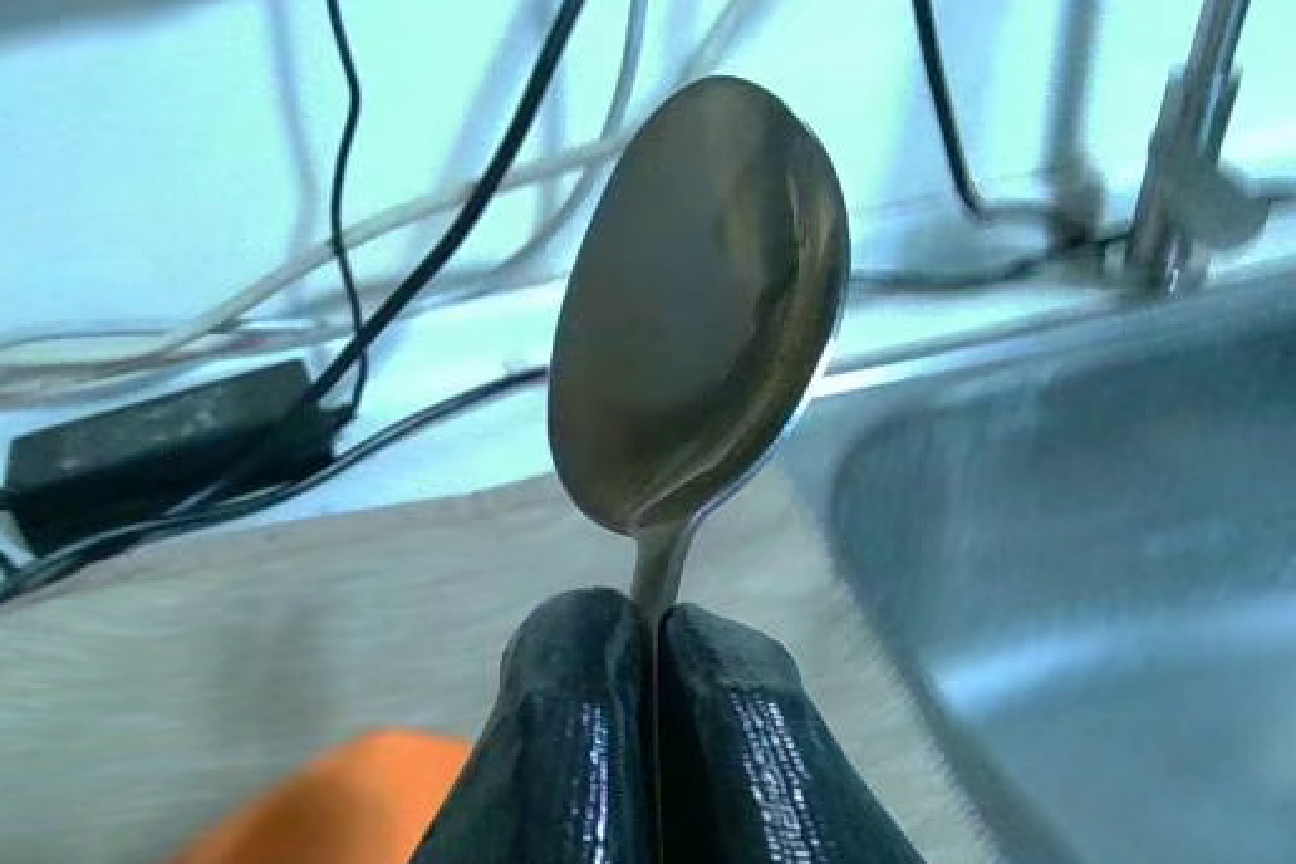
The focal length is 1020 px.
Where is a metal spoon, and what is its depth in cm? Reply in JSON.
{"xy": [702, 307], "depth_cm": 12.2}
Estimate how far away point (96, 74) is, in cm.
38.3
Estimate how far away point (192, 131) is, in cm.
40.2
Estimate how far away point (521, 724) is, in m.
0.073
